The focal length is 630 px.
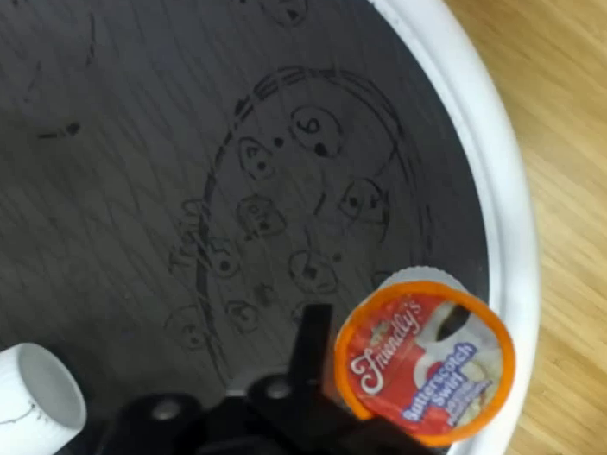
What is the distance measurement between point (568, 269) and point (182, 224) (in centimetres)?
26.7

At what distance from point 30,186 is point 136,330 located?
0.058 meters

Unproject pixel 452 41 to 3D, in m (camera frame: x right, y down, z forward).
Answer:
(0.045, -0.057, 0.191)

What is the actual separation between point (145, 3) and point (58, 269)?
9.3cm

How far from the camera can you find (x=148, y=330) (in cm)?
23.0

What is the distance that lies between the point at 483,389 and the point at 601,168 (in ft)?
0.835

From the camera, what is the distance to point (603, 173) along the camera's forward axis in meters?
0.371

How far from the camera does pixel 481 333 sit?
168 millimetres

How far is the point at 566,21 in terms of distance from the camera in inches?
14.08

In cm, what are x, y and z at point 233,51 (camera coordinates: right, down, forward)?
(-2.1, -5.5, 20.7)

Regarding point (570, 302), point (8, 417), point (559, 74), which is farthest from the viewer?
point (570, 302)

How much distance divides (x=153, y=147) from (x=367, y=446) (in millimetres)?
150

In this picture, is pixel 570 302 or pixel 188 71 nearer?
pixel 188 71

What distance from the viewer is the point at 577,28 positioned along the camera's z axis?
358 millimetres

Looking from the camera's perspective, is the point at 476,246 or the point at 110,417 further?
the point at 110,417

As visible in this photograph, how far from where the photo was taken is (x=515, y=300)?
0.202m

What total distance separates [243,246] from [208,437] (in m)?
0.113

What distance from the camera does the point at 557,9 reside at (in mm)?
357

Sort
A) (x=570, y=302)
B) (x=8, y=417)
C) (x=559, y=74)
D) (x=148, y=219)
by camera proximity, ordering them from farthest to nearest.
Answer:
(x=570, y=302), (x=559, y=74), (x=148, y=219), (x=8, y=417)

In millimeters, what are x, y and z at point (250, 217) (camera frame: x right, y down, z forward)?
(-17, -3, 218)

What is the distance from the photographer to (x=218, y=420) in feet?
0.379

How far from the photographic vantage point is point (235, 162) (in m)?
0.215

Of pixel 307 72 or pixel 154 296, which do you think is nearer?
pixel 307 72
